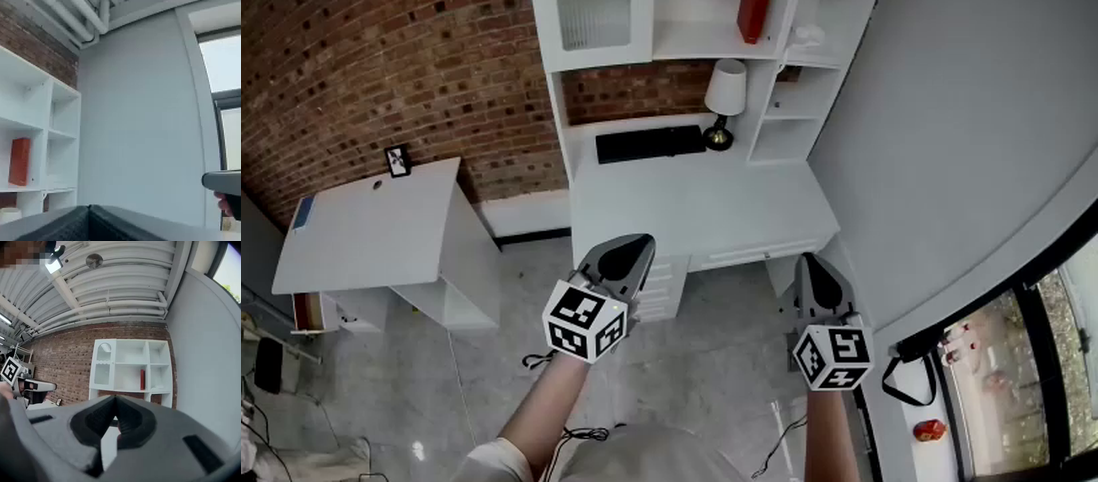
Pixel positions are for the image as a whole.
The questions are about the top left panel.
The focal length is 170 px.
Operator: please estimate depth for the point at x=230, y=1
Robot: Maybe 1.22 meters.
Operator: Give me the range from the camera to the point at x=23, y=233.
Robot: 0.06 meters or so.
Operator: Which is further off, the point at x=23, y=73 or the point at x=201, y=8?
Robot: The point at x=201, y=8 sits farther back.
Operator: I'm wondering how far the point at x=87, y=66 is from the point at x=159, y=200.
Robot: Somewhere around 1.37 meters.
Operator: what depth is the point at x=159, y=200 at
Robot: Its depth is about 1.10 meters.
Operator: Tell me how far it is between the point at x=201, y=8 and the point at x=233, y=96.
Robot: Somewhere around 0.78 meters.
